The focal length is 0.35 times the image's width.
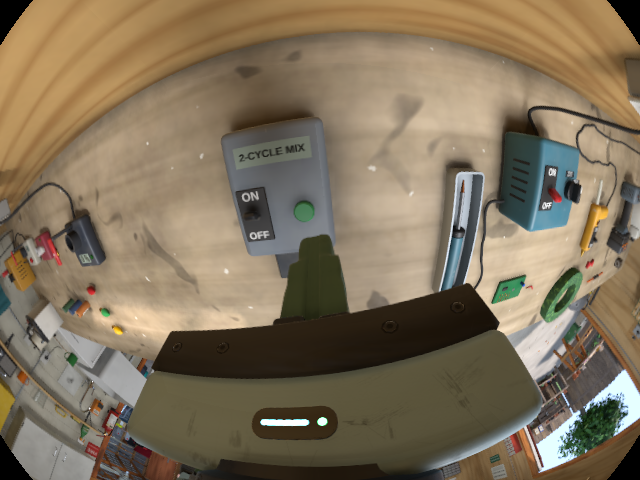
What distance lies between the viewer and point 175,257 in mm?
328

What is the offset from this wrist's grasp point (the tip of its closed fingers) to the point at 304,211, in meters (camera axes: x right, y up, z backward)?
(-0.014, 0.035, -0.076)

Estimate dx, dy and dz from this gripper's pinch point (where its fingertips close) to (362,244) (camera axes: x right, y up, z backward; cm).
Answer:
(6.1, -0.1, -16.3)

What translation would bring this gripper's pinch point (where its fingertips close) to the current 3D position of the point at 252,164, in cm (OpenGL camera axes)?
(-6.8, 8.3, -6.3)

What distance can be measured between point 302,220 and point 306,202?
0.020 meters

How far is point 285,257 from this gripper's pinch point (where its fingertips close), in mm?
164

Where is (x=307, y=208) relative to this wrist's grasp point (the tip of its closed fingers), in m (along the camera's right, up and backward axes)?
(-0.011, 0.038, -0.074)

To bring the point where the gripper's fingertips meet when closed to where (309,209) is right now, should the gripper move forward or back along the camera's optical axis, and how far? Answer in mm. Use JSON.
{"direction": "forward", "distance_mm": 75}

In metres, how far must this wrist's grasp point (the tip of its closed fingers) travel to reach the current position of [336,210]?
0.148

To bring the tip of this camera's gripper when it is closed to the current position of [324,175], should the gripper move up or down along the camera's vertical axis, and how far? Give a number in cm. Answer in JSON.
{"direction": "up", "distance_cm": 7.1}

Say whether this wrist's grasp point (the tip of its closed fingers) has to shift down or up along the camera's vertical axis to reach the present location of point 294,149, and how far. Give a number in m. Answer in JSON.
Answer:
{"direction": "up", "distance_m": 0.095}

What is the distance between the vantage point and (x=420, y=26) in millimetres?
153

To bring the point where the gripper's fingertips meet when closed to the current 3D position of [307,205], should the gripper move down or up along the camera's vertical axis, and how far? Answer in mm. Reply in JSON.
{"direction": "up", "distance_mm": 41}

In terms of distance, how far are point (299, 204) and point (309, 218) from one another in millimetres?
18

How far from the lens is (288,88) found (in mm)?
221

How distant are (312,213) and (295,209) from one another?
0.018m

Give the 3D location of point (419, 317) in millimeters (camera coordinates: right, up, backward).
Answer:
(27, -21, -55)

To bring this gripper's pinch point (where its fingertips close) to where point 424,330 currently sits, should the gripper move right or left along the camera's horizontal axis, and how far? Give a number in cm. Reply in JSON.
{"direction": "right", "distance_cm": 2.9}

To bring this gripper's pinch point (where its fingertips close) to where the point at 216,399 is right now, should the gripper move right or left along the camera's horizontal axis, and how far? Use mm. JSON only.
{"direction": "left", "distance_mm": 25}

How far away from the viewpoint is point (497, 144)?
0.239 metres
